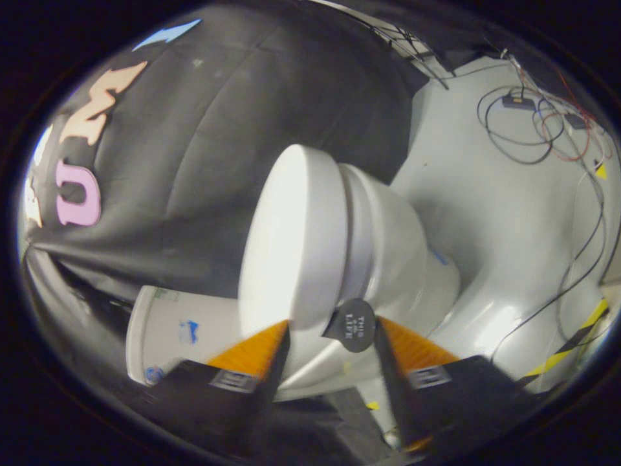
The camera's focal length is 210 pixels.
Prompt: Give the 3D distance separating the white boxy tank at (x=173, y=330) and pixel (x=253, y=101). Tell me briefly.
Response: Estimated: 68.0 centimetres.

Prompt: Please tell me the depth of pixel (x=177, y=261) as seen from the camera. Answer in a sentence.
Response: It's roughly 69.2 centimetres from the lens.

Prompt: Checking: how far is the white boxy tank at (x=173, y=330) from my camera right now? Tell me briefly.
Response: 35.1 centimetres, roughly.

